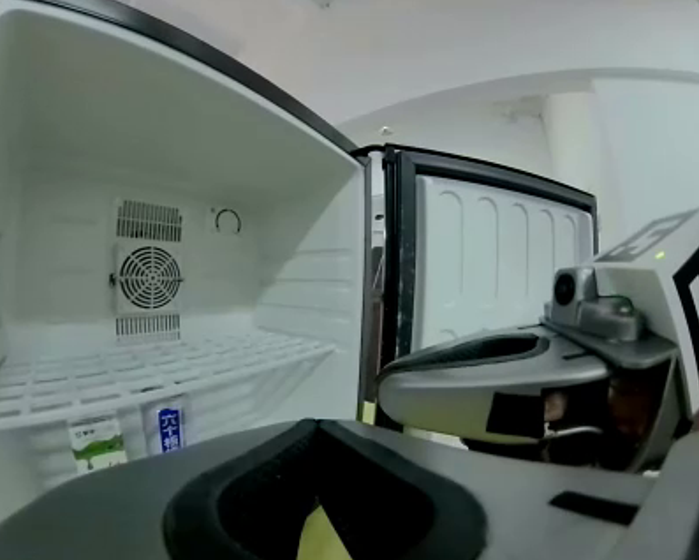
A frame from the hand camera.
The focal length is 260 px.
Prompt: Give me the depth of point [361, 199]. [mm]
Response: approx. 335 mm

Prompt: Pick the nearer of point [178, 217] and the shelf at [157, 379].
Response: the shelf at [157, 379]

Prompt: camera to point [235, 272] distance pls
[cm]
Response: approx. 40.0 cm

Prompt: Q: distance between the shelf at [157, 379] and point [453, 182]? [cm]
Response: approx. 40.2 cm

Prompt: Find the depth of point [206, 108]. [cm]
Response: approx. 18.0 cm

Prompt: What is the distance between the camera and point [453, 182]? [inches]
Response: approx. 13.1 in

